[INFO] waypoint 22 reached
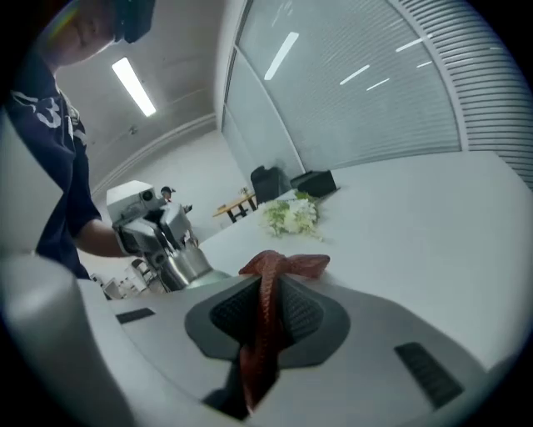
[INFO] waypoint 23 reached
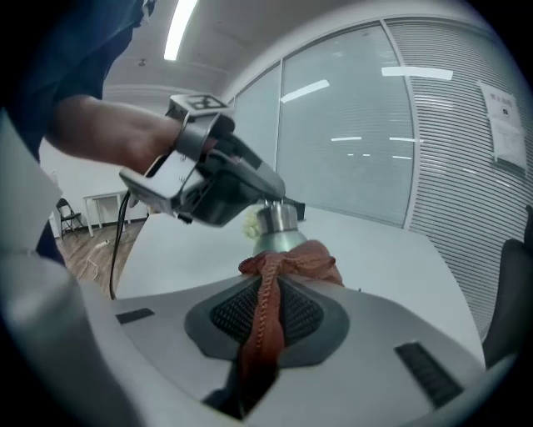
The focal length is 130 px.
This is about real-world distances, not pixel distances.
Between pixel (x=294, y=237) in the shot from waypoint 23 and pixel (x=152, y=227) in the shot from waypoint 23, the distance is 0.51 m.
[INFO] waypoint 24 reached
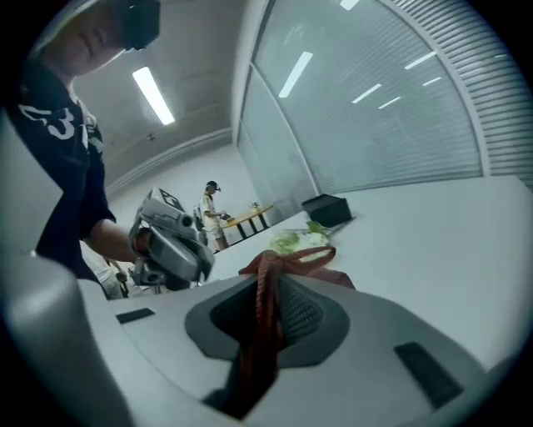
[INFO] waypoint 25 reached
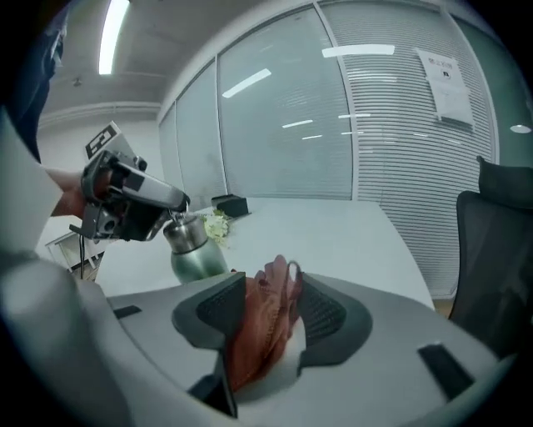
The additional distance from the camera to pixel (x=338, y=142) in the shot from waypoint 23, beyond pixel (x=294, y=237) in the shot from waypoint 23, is 0.59 m.
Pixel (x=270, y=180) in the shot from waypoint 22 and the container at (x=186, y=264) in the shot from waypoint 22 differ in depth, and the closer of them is the container at (x=186, y=264) in the shot from waypoint 22.
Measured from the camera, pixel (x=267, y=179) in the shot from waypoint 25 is 0.94 m away.
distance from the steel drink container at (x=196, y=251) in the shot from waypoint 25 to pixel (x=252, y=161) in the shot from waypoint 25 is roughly 0.94 m
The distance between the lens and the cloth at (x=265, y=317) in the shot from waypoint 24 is 0.09 m.
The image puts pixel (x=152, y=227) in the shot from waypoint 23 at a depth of 0.37 m.
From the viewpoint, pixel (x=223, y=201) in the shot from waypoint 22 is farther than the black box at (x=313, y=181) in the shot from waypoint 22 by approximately 2.45 m.
